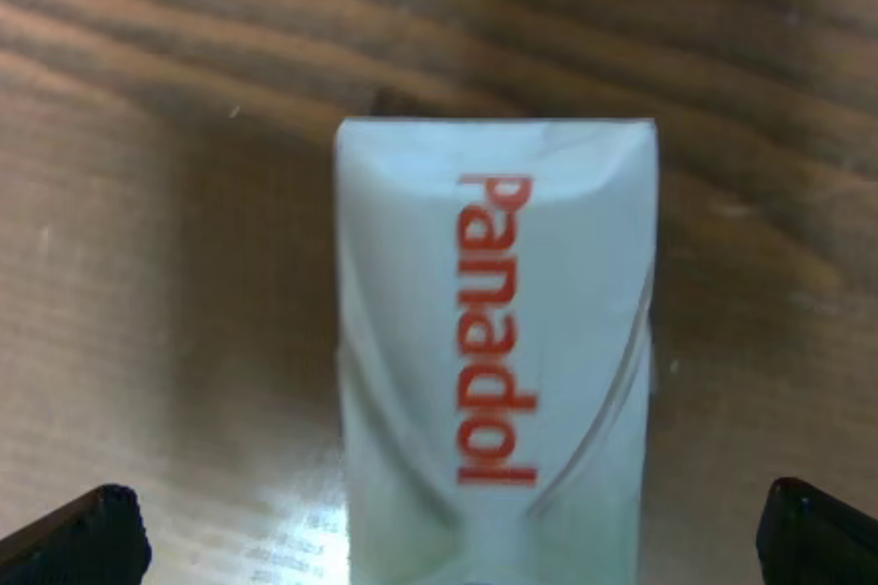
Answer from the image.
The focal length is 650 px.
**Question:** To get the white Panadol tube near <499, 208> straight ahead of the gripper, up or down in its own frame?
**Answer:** up

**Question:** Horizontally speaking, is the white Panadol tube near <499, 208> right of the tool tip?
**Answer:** Yes

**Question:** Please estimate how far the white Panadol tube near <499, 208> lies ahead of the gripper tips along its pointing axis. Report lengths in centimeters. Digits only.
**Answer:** 1.9

